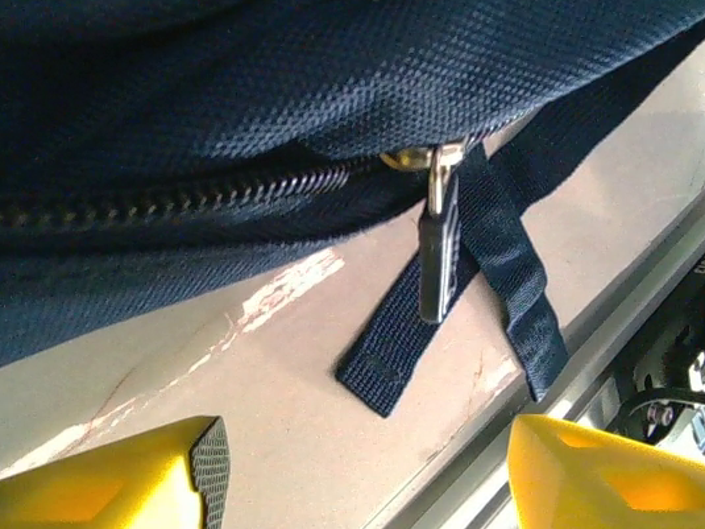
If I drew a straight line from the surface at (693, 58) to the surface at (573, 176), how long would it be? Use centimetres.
10.7 centimetres
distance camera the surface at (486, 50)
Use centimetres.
7.9 centimetres
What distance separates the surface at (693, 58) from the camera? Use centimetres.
23.9 centimetres
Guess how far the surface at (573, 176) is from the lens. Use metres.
0.199 metres
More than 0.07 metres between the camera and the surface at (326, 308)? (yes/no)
Yes
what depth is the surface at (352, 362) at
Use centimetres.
15.2 centimetres
